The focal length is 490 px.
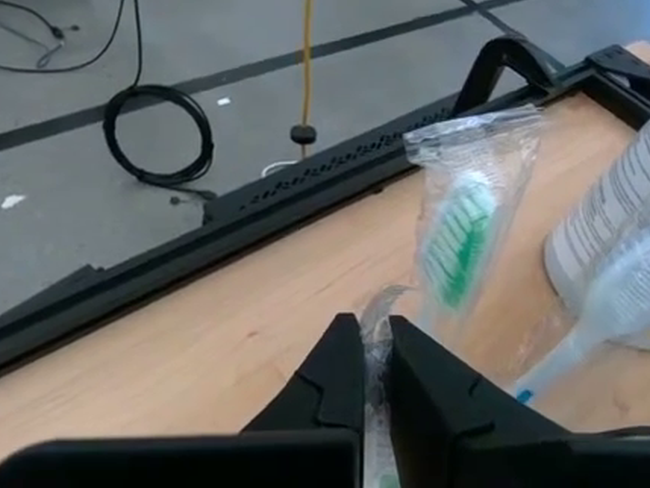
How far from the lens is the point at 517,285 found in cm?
32.0

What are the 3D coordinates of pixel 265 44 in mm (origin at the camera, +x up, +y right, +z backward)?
(763, -227, -1880)

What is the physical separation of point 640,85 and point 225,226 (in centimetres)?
43.8

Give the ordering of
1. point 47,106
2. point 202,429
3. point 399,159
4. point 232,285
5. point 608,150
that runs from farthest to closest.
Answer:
point 47,106, point 608,150, point 399,159, point 232,285, point 202,429

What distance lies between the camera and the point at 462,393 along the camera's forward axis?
70 millimetres

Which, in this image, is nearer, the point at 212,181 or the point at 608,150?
the point at 608,150

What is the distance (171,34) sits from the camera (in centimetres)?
181.5

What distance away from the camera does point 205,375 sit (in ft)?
0.81

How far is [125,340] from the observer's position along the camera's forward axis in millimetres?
251

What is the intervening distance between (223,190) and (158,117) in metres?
0.34

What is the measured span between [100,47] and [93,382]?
5.817 ft

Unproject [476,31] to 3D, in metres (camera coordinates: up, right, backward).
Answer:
(0.974, 0.693, -2.239)

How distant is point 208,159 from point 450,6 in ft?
5.26

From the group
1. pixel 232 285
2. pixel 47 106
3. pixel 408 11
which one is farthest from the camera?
pixel 408 11

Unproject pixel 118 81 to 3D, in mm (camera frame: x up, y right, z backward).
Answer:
(536, -679, -1614)

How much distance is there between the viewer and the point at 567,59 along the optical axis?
222.5 cm

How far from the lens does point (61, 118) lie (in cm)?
146.7

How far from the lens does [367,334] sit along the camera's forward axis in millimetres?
95

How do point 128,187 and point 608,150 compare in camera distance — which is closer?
point 608,150

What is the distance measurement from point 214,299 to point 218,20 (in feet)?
6.29

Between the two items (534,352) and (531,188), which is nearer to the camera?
(534,352)

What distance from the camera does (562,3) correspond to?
2.56 m

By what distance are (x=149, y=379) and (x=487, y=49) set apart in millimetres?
412
